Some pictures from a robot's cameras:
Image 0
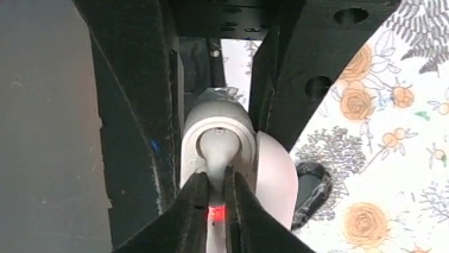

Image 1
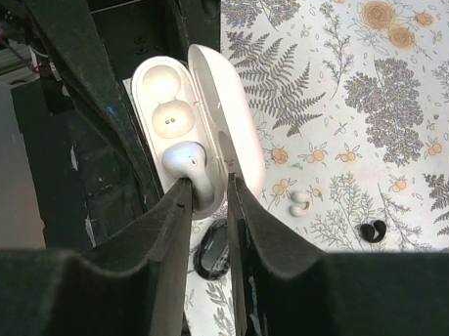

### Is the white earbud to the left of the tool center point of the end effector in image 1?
No.

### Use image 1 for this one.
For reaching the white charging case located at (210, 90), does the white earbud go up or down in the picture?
Up.

